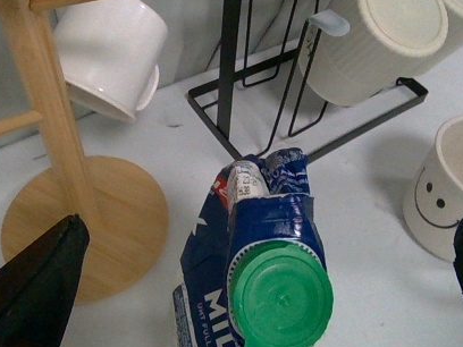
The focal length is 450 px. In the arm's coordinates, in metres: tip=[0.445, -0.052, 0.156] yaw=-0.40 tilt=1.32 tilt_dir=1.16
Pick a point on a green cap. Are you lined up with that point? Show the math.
Green cap: pixel (279, 299)
Going straight down, the gripper lands at: (244, 295)
Error right in the image: about 0.010 m
Error up in the image: about 0.000 m
Image right, in the arm's axes = (cos(yaw), sin(yaw)) = (cos(-0.40), sin(-0.40)) = (0.921, -0.389)
Image up, in the arm's axes = (-sin(yaw), cos(yaw)) = (0.389, 0.921)
Move = error right * image right + error up * image up = 0.010 * (0.921, -0.389) + 0.000 * (0.389, 0.921) = (0.009, -0.004) m
New position = tip + move = (0.445, -0.052) + (0.009, -0.004) = (0.454, -0.056) m
Length of the move = sqrt(0.009^2 + (-0.004)^2) = 0.010 m
Lined up (within 0.02 m)? 0.010 < 0.02, so yes
